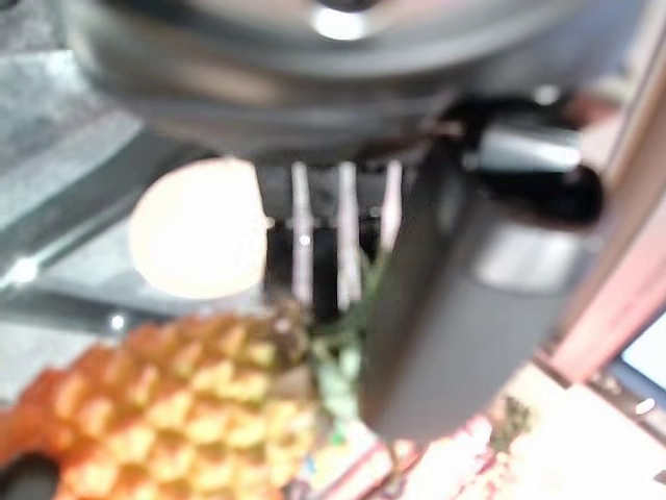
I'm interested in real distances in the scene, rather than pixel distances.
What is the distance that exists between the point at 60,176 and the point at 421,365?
377 mm

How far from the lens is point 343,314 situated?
15.7cm

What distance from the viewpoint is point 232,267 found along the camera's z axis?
1.456ft

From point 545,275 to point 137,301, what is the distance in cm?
47.4

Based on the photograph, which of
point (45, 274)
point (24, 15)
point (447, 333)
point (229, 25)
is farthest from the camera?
point (45, 274)

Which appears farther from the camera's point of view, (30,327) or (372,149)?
(30,327)

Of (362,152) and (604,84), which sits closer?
(604,84)

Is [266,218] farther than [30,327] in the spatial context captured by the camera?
No

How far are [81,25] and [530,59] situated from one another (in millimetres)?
56

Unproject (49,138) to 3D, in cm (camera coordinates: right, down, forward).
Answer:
(-26.4, -11.1, 27.4)

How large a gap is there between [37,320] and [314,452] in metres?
0.39

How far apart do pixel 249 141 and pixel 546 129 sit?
5.4 cm

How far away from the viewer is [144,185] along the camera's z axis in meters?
0.34

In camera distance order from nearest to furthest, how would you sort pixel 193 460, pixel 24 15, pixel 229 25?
1. pixel 229 25
2. pixel 193 460
3. pixel 24 15

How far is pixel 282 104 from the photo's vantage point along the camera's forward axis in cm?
5.0

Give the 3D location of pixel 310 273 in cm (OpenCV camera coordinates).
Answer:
(-1.9, 0.5, 15.8)

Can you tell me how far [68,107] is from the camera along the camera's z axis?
0.884 feet

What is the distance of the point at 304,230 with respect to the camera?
0.510 feet

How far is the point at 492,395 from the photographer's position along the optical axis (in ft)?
0.27

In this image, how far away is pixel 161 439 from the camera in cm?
13.0

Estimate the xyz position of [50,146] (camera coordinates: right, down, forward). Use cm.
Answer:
(-26.6, -10.5, 27.7)

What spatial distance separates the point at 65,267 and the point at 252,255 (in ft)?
0.67

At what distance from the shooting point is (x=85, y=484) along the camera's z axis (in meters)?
0.12
